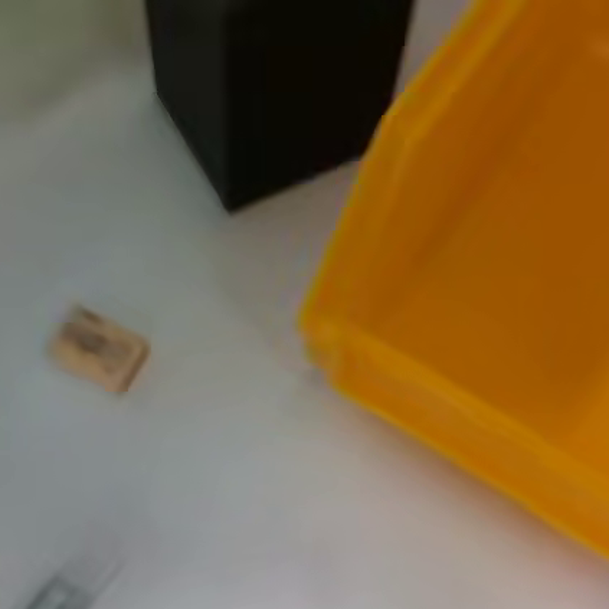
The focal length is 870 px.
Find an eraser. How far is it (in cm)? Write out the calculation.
Location: (98, 347)
Opposite edges: (85, 377), (113, 320)
Span in pixels = √((113 - 85)² + (377 - 320)²) = 64 px
Real span ≈ 2.4 cm
Distance = focal length × real span / span in pixels = 870 × 2.4 / 64 = 32.6 cm
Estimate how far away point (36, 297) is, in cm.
34.6
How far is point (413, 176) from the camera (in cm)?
24.6
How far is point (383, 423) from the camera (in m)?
0.315
